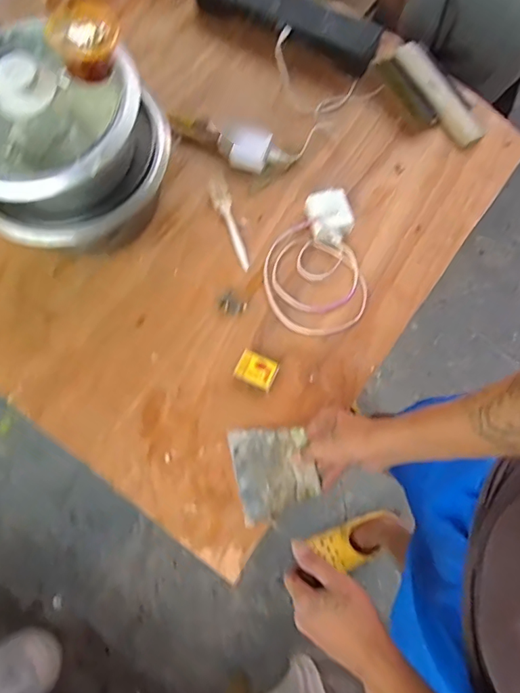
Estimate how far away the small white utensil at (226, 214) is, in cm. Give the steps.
Endpoints: (214, 178), (245, 272)
Actual span ≈ 14.2 cm
Span in the image = √((245 − 214)² + (272 − 178)²) = 99 px
Focal length ≈ 480 px
Distance = focal length × actual span / span in the image = 480 × 14.2 / 99 = 68.8 cm
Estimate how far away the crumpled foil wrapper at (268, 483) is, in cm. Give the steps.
Endpoints: (251, 429), (273, 524)
Actual span ≈ 11.9 cm
Span in the image = √((273 − 251)² + (524 − 429)²) = 98 px
Distance = focal length × actual span / span in the image = 480 × 11.9 / 98 = 58.3 cm
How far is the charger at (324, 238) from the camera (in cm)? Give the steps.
Endpoints: (316, 191), (316, 336)
Actual span ≈ 19.7 cm
Span in the image = 336 − 191 = 145 px
Distance = focal length × actual span / span in the image = 480 × 19.7 / 145 = 65.2 cm
